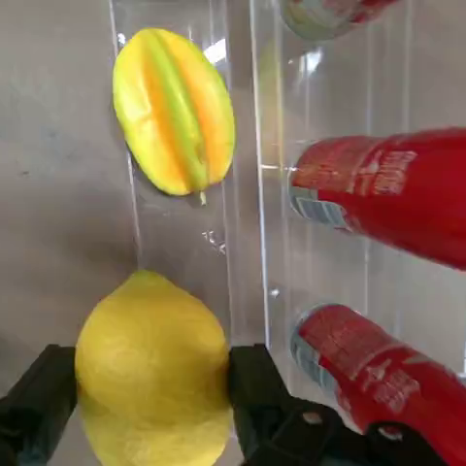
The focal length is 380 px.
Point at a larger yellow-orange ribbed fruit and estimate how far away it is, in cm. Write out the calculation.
Position in the image: (174, 110)
Edges: (142, 29), (205, 189)
Span in pixels = √((205 − 142)² + (189 − 29)²) = 172 px
Real span ≈ 10.2 cm
Depth = focal length × real span / span in pixels = 380 × 10.2 / 172 = 22.5 cm
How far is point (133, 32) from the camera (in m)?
0.260
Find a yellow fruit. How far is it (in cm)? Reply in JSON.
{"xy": [152, 373], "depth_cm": 11.7}
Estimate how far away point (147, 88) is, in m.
0.221
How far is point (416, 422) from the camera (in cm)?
15.1
